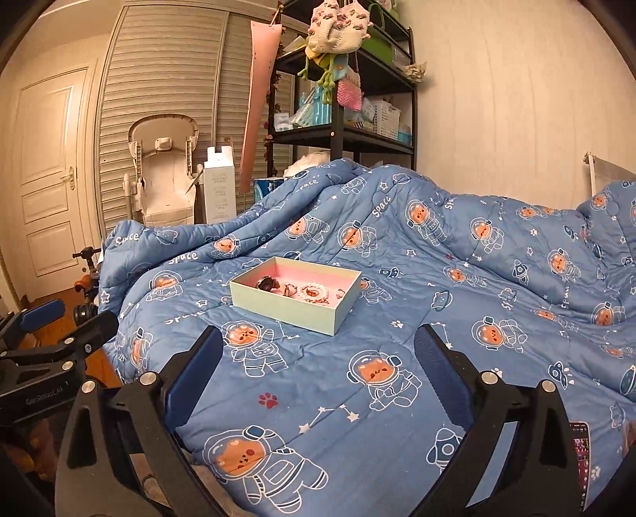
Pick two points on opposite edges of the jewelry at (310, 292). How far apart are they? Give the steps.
Actual size ≈ 5.7 cm
Opposite edges: (298, 292), (328, 292)
Size in the image = 328 − 298 = 30 px
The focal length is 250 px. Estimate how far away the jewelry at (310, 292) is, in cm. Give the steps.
Depth = focal length × actual size / size in the image = 250 × 5.7 / 30 = 47.5 cm
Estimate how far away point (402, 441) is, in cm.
17.8
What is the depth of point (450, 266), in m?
0.566
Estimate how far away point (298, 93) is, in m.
1.929
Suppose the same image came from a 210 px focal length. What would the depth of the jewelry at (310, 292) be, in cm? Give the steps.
Depth = focal length × actual size / size in the image = 210 × 5.7 / 30 = 39.9 cm
